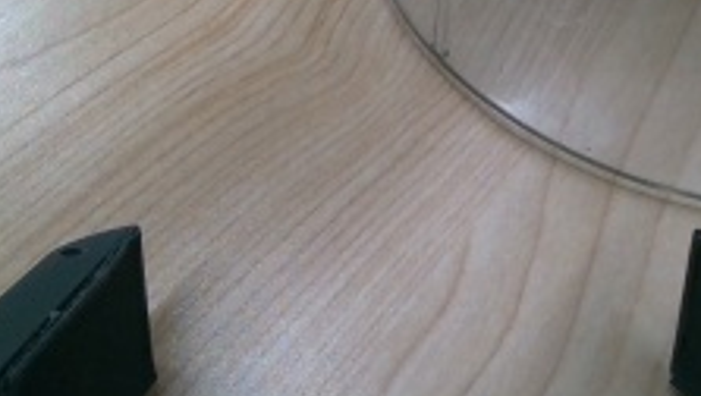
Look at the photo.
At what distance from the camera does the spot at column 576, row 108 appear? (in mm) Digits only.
127
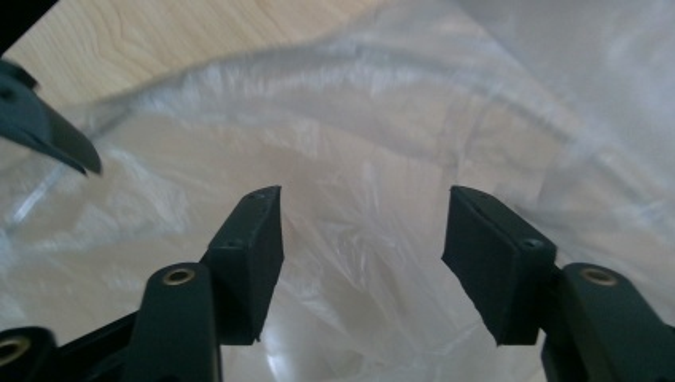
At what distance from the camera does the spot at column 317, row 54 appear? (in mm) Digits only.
260
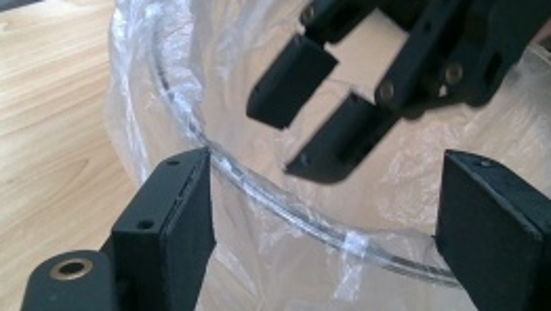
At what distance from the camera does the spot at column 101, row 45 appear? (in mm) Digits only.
396
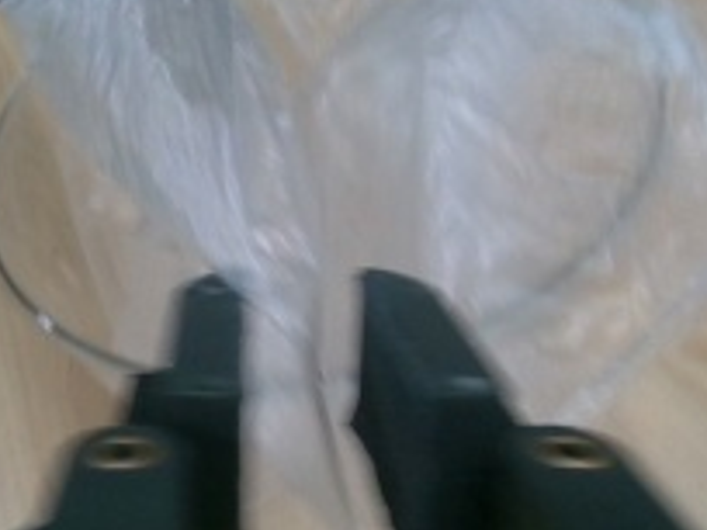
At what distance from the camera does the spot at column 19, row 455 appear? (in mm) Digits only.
307
